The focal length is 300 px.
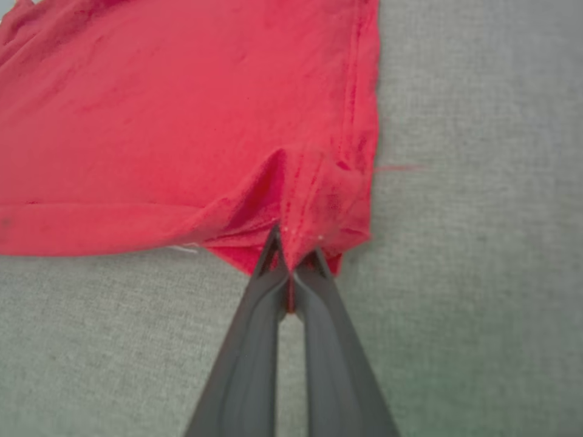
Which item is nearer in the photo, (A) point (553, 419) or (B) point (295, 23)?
(A) point (553, 419)

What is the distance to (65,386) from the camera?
127 mm

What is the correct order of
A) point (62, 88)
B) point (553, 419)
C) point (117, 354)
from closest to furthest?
point (553, 419)
point (117, 354)
point (62, 88)

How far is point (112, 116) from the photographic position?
18.5cm

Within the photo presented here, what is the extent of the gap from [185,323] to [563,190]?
165 mm

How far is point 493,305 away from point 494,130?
7.9 cm

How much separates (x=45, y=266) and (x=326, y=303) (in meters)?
0.159

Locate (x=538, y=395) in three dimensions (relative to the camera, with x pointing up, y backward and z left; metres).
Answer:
(-0.059, -0.097, -0.083)

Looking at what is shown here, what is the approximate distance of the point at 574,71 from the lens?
0.460ft

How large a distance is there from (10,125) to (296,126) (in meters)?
0.212

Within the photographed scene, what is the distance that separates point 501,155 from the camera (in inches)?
5.07

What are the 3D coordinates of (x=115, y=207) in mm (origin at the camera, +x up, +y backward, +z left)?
(6, -153, 92)

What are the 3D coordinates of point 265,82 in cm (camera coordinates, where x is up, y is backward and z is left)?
(7.8, -16.9, 1.5)

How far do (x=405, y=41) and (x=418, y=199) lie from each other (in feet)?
0.331

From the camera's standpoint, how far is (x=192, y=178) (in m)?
0.154

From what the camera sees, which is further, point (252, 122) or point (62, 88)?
point (62, 88)

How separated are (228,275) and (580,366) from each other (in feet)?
0.433

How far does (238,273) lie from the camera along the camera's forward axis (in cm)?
12.9

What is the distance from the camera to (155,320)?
128 mm

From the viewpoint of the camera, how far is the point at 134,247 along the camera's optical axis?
0.468 feet

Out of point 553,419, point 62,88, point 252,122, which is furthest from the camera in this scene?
point 62,88

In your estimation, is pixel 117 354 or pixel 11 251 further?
pixel 11 251

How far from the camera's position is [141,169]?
16.3 cm
